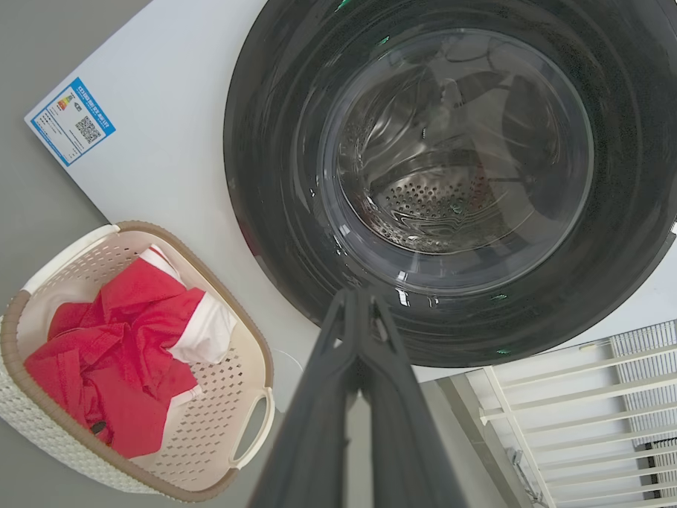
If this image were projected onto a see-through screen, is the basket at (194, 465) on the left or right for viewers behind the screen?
right
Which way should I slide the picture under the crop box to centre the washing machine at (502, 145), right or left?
left
